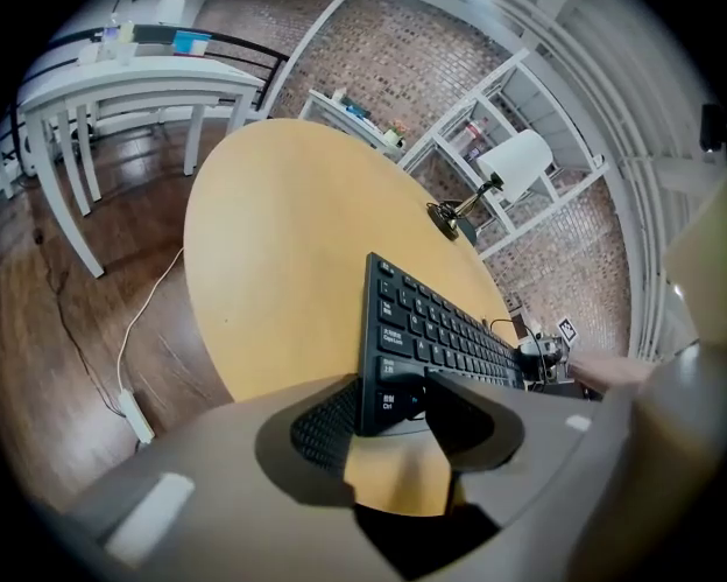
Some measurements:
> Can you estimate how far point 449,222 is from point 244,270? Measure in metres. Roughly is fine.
0.54 metres.
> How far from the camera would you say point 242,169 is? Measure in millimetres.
143 millimetres.
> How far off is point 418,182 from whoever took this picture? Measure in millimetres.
1676 millimetres.
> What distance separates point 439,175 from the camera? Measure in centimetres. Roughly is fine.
154 centimetres.
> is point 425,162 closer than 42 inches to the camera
No.
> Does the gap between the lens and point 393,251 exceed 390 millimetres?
No.
